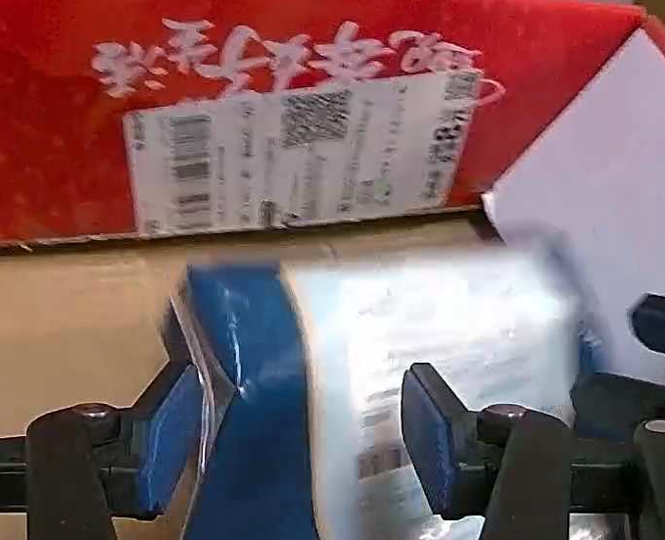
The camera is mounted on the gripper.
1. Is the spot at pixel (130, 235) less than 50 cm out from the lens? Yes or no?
yes
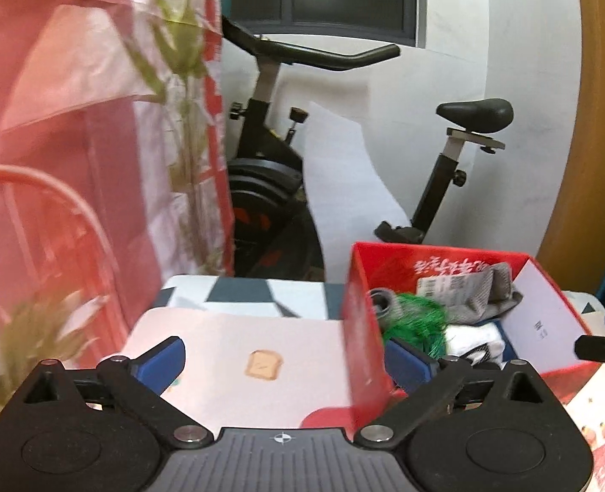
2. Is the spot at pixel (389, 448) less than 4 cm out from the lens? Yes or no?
no
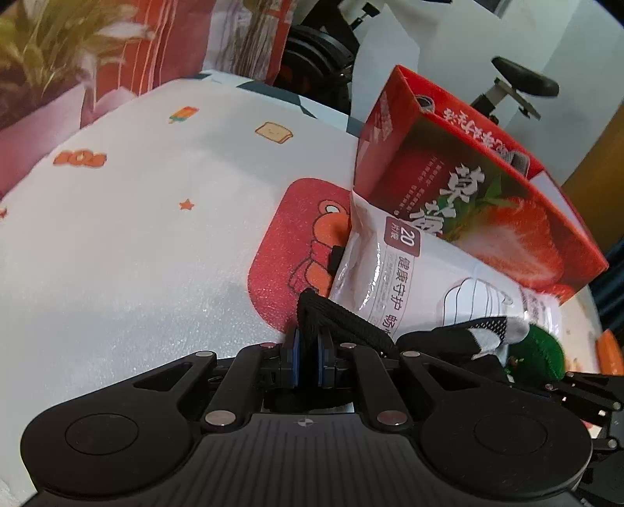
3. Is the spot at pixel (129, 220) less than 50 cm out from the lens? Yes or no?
yes
